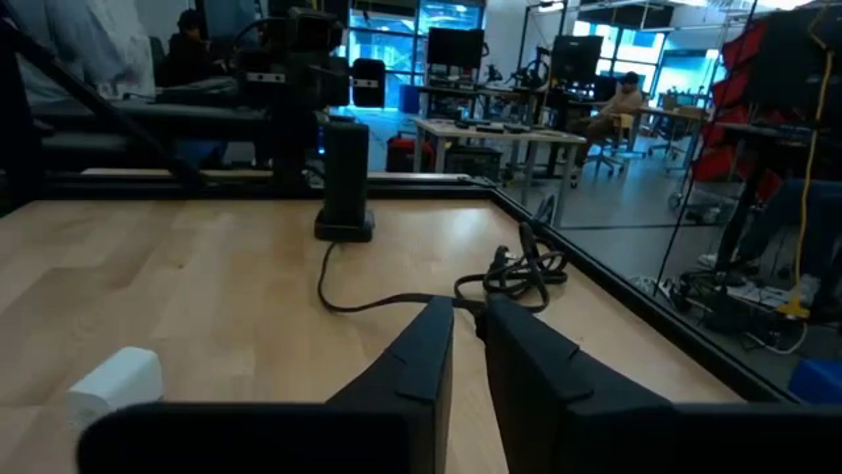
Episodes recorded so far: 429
Query: Would lining up on the charger block at 119,382 mean heading right? Yes or no?
Result: No
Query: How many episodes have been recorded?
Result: 429 episodes
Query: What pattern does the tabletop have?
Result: It has a light wood grain in joined strips of slightly different shades.
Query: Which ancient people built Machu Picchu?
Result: The Inca
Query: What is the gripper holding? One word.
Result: Nothing
Query: What's the camera's distance to the charger block at 119,382? Answer in a sentence.
Result: The charger block at 119,382 sits about 257 millimetres away.
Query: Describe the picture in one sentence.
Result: A robot gripper points over a wooden tabletop with a white block, a black upright device and its coiled cord, in a workshop-like office with desks, monitors and people in the background.
